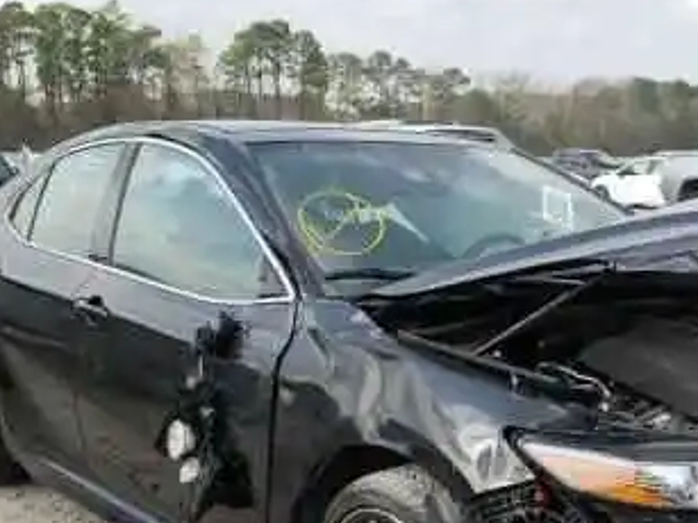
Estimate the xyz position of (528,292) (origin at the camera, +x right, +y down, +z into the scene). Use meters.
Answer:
(0.47, 0.08, 3.10)

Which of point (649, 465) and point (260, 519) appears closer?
point (649, 465)

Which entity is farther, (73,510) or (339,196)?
(73,510)

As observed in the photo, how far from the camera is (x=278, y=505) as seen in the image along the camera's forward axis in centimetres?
319

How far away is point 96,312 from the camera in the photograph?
3.98 metres

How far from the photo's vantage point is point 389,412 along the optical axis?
2.84 m

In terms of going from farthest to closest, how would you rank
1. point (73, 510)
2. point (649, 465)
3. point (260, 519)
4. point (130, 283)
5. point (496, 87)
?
point (496, 87) > point (73, 510) > point (130, 283) > point (260, 519) > point (649, 465)

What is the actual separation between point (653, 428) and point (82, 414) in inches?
87.9

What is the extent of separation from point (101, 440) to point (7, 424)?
929 millimetres

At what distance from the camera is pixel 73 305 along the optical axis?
4.14 meters

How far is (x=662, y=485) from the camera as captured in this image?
231 cm

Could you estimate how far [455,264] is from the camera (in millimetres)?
3170

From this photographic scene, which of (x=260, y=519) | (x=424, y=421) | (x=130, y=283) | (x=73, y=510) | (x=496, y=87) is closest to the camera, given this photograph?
(x=424, y=421)

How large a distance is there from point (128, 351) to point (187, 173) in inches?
23.9

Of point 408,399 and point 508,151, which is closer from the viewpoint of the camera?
point 408,399

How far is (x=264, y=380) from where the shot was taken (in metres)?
3.22

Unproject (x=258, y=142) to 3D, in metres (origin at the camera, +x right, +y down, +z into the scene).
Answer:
(-0.29, -0.38, 3.91)

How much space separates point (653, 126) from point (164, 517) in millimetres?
45443

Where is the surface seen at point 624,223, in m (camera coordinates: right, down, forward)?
(0.69, -0.10, 2.96)

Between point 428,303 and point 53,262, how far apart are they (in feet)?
6.15

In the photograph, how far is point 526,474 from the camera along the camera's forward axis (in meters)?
2.48

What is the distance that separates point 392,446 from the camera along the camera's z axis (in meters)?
2.83

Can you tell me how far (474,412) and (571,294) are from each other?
0.47 metres
